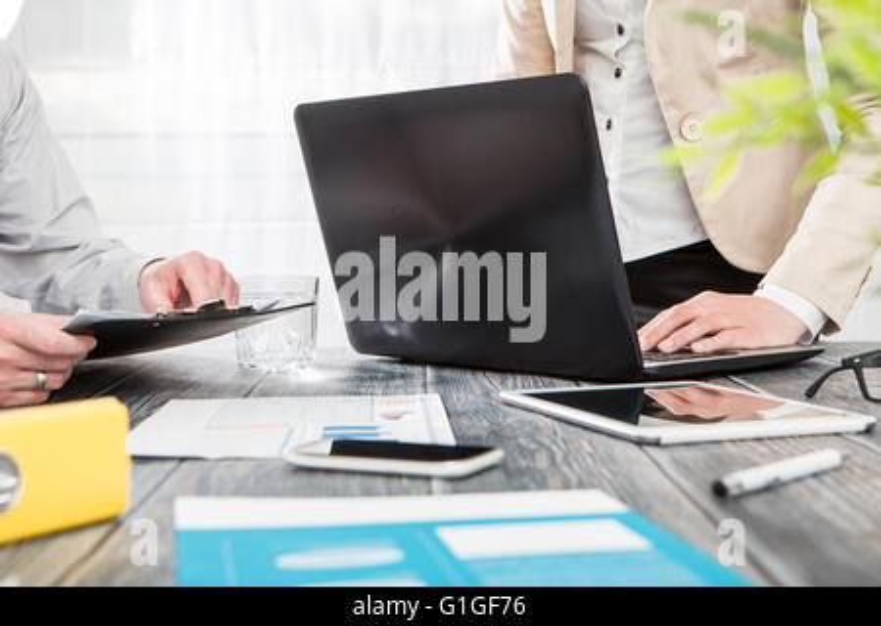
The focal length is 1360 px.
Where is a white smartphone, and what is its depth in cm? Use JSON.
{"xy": [394, 458], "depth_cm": 90.6}
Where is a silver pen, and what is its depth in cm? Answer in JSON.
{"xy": [778, 472], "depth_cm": 87.9}
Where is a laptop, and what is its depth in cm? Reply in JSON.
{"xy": [482, 231], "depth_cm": 127.8}
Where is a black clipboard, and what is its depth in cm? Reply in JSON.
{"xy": [169, 327], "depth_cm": 116.0}
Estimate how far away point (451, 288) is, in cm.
133.7
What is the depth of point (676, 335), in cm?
133.8
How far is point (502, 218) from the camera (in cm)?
125.1
